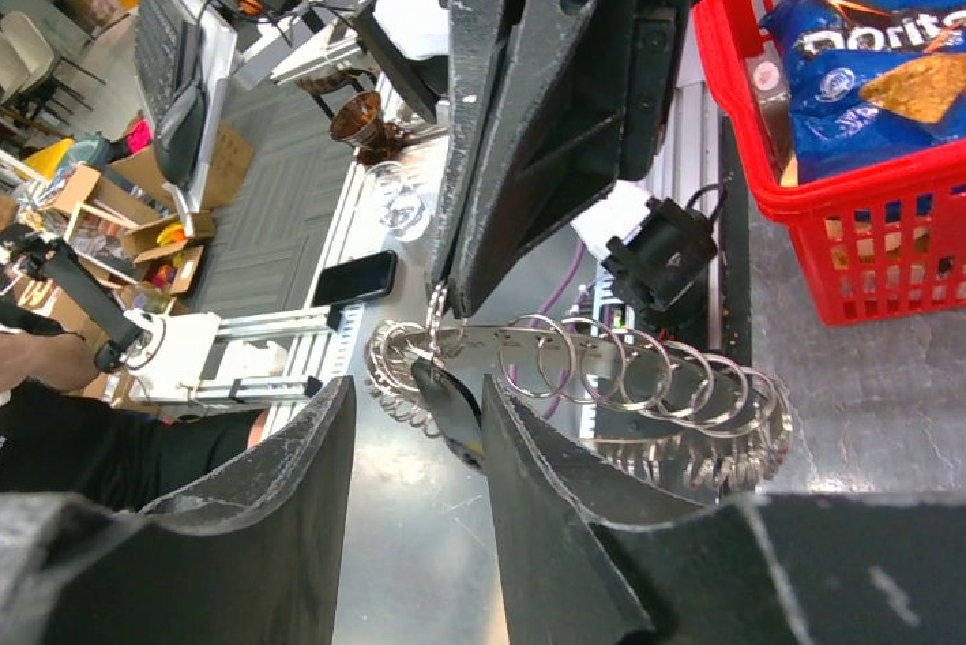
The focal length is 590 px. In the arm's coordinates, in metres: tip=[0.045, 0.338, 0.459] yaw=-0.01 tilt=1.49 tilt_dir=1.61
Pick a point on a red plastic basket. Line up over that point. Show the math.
Red plastic basket: pixel (898, 191)
Going straight down, the gripper lands at: (446, 411)
Offset right in the picture ≈ 0.185 m
Offset up in the picture ≈ 0.170 m
Picture right, in the arm's axes = (cos(yaw), sin(yaw)) = (cos(-0.01), sin(-0.01)) = (1.000, -0.010)
Picture up, in the arm's axes = (-sin(yaw), cos(yaw)) = (0.010, 1.000)
Move = offset right × picture right + offset up × picture up = 0.185 × (1.000, -0.010) + 0.170 × (0.010, 1.000) = (0.187, 0.168) m
New position = tip + move = (0.045, 0.338) + (0.187, 0.168) = (0.232, 0.506) m
Distance to move = √(0.187² + 0.168²) = 0.251 m
Lined up already (within 0.02 m)? 0.251 ≥ 0.02, so no
